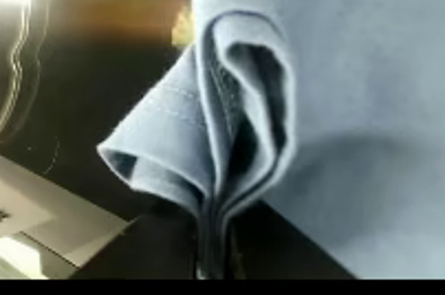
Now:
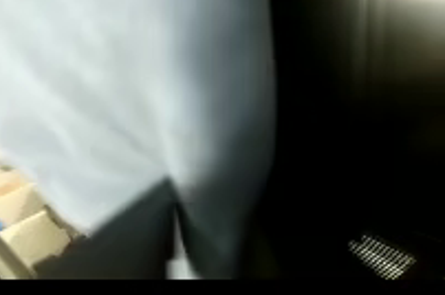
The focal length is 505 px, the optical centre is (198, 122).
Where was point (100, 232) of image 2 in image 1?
on the gripper
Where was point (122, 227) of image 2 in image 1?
on the gripper
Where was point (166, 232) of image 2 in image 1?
on the gripper
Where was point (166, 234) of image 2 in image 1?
on the gripper
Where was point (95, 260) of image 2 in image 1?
on the gripper
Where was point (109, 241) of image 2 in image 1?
on the gripper
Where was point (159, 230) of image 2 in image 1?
on the gripper
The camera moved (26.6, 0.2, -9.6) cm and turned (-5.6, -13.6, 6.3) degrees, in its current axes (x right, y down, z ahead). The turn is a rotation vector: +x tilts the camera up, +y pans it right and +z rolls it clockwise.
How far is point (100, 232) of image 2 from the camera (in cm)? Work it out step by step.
In image 1: it moves with the camera, so can't triangulate
Estimated depth ≈ 12.0 cm
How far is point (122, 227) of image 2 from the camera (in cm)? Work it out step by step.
In image 1: it moves with the camera, so can't triangulate
Estimated depth ≈ 12.1 cm
